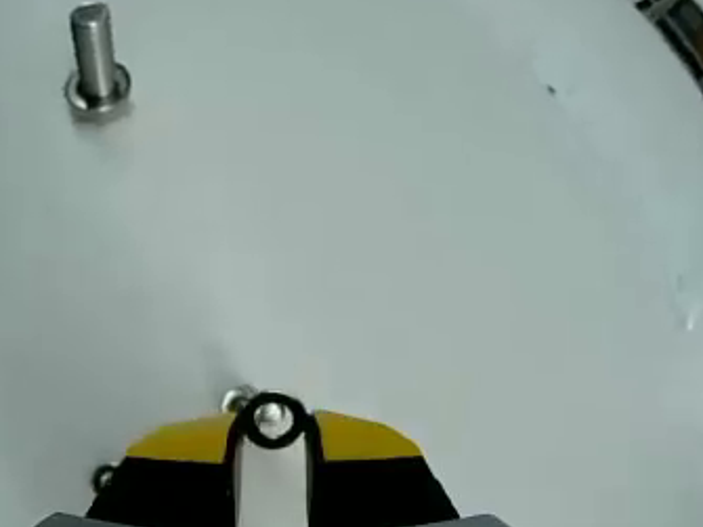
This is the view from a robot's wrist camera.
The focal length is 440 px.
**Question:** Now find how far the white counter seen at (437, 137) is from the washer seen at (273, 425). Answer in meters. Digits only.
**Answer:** 0.211

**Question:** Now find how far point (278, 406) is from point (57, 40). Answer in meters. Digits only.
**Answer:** 0.249

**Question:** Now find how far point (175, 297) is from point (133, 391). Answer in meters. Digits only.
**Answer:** 0.047

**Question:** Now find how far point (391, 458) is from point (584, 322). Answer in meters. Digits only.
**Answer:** 0.241

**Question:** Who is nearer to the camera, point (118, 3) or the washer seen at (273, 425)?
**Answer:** washer seen at (273, 425)

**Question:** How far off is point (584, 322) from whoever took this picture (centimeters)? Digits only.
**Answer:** 27.5

